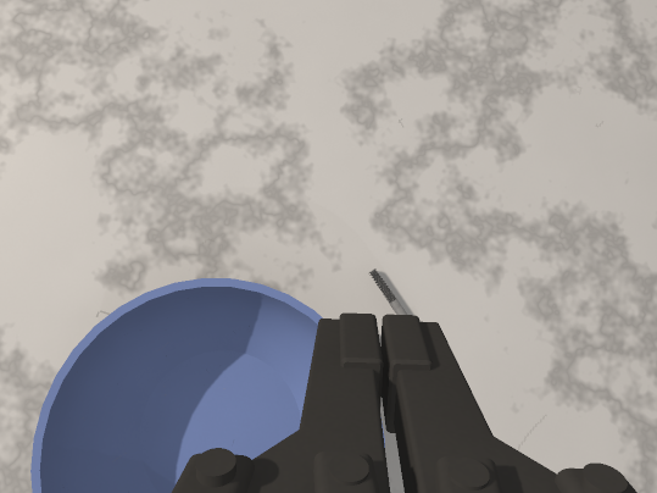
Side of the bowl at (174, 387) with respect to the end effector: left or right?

Left, as far as I can tell.

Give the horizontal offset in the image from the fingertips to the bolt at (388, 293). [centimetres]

1.6 cm to the right, approximately.

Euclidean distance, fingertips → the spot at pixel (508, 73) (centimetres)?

approx 20.0 cm

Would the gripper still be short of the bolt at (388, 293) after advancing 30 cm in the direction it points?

nope

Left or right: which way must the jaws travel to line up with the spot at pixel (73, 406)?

Left.

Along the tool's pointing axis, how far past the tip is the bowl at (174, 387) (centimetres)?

Around 10.7 cm to go.

